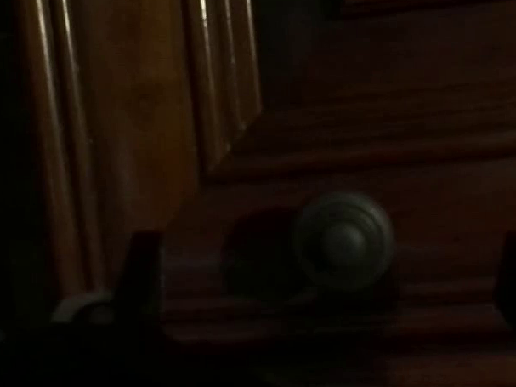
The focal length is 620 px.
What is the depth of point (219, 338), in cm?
20.0
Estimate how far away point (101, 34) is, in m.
0.19
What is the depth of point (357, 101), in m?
0.19
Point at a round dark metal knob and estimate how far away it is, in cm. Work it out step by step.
Position in the image: (344, 238)
Edge pixels: (293, 241), (394, 241)
Apparent span = 394 - 293 = 101 px
Real span ≈ 2.6 cm
Depth = focal length × real span / apparent span = 620 × 2.6 / 101 = 16.0 cm
